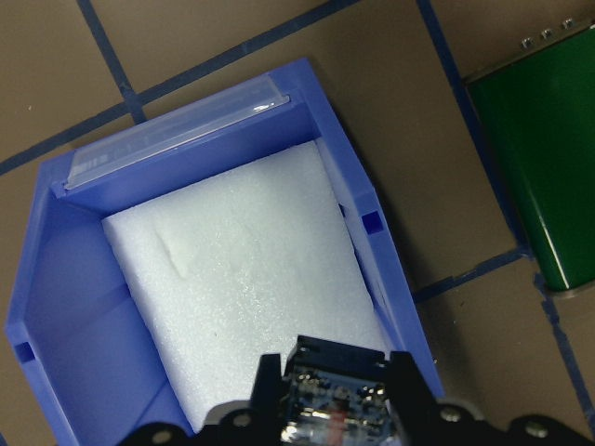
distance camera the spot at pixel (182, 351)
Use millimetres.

It's roughly 330 mm from the lens.

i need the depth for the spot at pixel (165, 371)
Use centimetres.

Depth: 33.2 cm.

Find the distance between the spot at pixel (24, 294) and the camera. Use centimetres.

The depth is 23.2 cm.

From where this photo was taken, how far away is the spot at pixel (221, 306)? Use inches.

It's roughly 12.9 in from the lens.

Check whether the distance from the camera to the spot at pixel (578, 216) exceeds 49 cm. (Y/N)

N.

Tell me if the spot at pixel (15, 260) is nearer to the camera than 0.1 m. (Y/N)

N.

